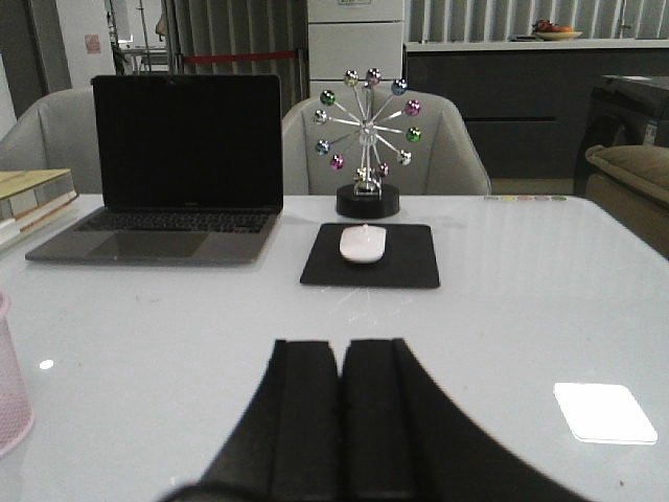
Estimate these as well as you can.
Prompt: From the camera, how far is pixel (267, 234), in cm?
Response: That's 72.1 cm.

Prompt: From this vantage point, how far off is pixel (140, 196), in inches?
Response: 33.4 in, roughly.

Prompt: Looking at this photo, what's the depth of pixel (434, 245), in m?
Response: I'd say 0.700 m.

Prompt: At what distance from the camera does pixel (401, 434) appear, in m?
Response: 0.087 m, roughly.

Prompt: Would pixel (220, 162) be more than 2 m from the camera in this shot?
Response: No

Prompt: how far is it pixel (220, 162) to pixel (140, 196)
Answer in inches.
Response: They're about 5.8 in apart.

